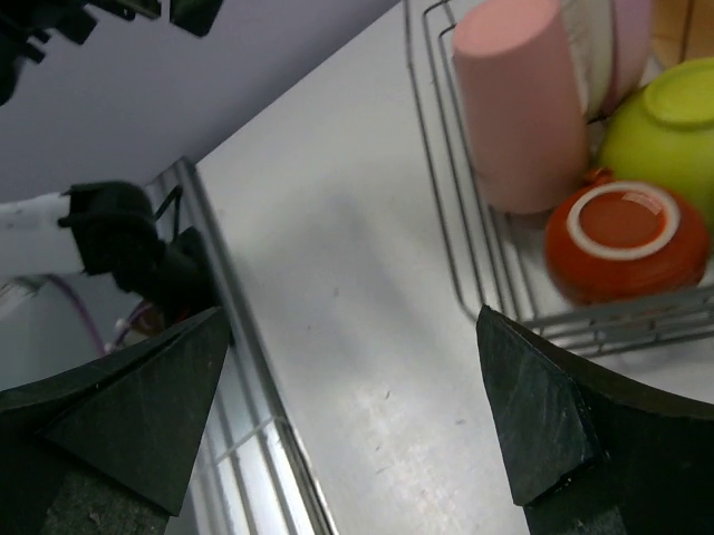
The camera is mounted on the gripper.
The point at column 663, row 164 lies at roughly 25.6 cm from the camera.
The range from the camera to the point at column 125, row 311 is 54.7 cm.
Of the point at column 163, row 136 and the point at column 134, row 309, the lower depth value goes to the point at column 134, row 309.
From where the picture was taken, the point at column 271, row 249 is about 48.7 cm away.
Looking through the camera, the point at column 260, row 252 is about 49.2 cm away.
A string stretched from the point at column 271, row 249 to the point at column 125, row 311 would measure 22.0 cm.
The image puts the point at column 86, row 93 at a depth of 59.1 cm.
